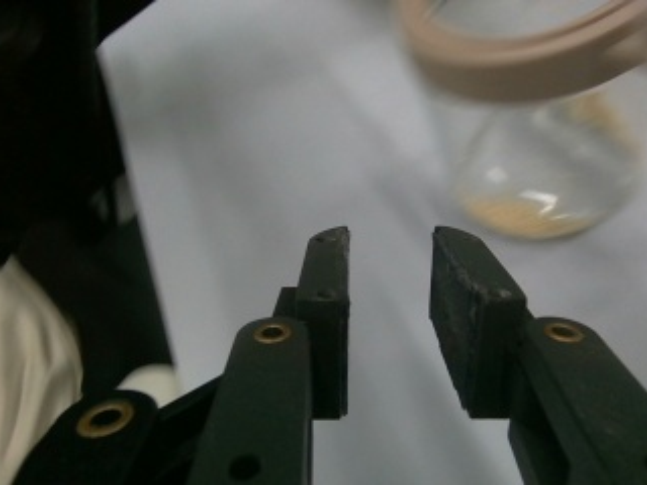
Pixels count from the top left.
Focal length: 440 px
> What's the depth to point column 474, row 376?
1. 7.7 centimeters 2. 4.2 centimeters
1
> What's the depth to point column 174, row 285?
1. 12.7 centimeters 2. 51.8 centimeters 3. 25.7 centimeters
3
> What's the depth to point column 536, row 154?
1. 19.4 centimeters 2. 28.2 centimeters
1
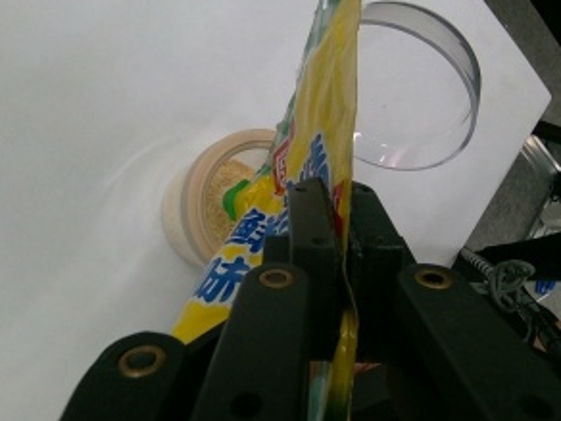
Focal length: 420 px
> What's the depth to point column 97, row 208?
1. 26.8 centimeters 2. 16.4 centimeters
1
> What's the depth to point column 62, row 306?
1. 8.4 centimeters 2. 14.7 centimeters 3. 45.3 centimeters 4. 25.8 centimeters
4
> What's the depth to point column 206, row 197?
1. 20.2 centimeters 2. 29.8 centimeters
1
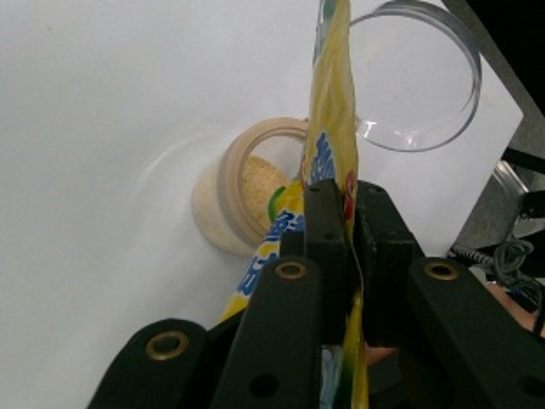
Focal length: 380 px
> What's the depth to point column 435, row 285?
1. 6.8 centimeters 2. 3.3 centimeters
1
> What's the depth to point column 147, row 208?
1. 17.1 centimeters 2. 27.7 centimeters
2
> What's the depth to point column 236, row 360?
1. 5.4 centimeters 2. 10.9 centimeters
1
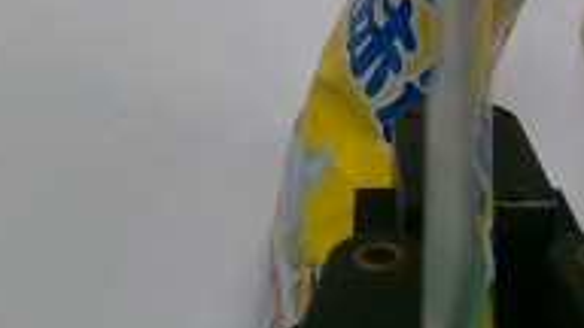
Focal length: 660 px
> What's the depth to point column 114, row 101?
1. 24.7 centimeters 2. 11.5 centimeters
1
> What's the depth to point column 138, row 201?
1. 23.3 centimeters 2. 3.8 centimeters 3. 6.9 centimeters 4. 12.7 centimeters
1
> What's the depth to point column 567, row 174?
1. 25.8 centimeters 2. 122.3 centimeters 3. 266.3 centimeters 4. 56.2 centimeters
1
